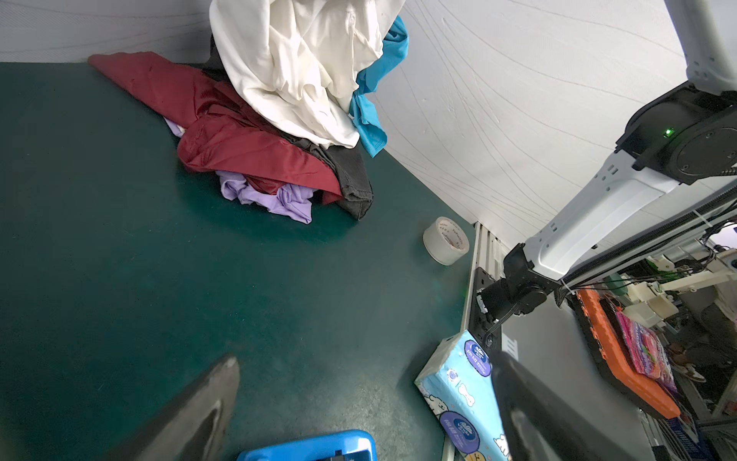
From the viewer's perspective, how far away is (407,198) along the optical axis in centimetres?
67.4

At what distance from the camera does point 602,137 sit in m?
0.617

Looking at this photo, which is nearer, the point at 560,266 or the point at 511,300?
the point at 560,266

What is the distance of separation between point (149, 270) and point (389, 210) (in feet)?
1.429

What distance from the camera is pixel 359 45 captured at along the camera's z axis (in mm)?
346

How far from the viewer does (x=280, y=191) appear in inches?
15.41

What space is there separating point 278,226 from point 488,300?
1.420 feet

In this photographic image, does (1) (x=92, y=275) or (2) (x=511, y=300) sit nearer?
(1) (x=92, y=275)

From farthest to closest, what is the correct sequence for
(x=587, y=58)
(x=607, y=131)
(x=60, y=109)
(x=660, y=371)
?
(x=660, y=371) → (x=607, y=131) → (x=587, y=58) → (x=60, y=109)

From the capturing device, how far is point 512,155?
700 mm

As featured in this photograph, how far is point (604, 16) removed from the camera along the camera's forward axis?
0.525 metres

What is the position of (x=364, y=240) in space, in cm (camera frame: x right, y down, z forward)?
(-0.3, 2.7, 48.8)

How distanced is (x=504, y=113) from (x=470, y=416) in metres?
0.639

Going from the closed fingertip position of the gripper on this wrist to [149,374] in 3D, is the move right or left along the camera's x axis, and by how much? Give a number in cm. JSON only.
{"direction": "left", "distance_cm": 18.9}

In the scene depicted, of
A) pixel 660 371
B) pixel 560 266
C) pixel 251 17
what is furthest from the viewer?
pixel 660 371

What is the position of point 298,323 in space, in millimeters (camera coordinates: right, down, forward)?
(-86, 115, 326)

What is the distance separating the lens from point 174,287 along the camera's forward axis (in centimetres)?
27.4

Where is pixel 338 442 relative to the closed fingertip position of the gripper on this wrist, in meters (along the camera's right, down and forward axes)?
(-0.024, 0.135, 0.142)

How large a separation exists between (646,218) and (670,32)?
17.15 inches

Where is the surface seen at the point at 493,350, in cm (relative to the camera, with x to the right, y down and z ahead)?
(24.8, 22.7, 50.1)

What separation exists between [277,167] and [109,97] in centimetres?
25.9

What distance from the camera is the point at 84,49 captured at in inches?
14.61

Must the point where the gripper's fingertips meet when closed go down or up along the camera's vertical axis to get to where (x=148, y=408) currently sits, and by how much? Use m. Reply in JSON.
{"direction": "down", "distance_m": 0.091}

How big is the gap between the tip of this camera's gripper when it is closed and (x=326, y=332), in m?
0.264

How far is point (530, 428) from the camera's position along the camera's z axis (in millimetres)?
78

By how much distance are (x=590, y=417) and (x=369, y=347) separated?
562 millimetres
